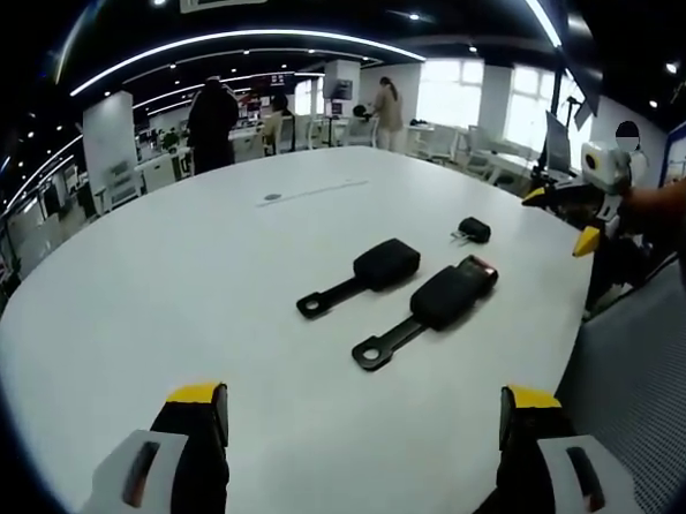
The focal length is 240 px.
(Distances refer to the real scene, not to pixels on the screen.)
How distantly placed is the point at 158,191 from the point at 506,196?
1.158m

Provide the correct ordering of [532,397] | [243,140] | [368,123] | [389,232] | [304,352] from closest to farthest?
[532,397] → [304,352] → [389,232] → [243,140] → [368,123]

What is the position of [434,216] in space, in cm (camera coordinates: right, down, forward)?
(17.5, -8.1, 44.7)

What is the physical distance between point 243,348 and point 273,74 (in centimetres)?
574.0

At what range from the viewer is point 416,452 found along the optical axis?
131 mm

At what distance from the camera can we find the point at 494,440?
125mm

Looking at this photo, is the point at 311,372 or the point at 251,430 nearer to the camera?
the point at 251,430

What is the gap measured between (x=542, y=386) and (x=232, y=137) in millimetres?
2762

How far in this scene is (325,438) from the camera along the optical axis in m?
0.144

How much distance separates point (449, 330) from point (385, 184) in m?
0.445

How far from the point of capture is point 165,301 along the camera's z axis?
0.840 feet

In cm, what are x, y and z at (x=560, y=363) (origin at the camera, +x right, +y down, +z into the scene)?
(23.8, 11.5, 16.9)

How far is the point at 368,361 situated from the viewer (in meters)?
0.197

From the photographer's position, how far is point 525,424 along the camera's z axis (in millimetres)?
53

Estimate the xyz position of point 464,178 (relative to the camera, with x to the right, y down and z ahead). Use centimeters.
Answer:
(39.8, -27.0, 71.6)

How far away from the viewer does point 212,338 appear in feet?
0.714

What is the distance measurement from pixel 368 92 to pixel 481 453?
584.1 centimetres

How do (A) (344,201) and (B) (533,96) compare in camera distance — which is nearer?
(A) (344,201)

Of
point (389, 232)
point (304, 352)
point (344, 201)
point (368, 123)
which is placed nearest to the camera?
point (304, 352)

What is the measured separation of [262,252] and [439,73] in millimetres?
4943

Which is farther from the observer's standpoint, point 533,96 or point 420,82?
point 420,82

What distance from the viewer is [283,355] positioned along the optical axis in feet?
0.677

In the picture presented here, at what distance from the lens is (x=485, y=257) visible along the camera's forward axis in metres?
0.333
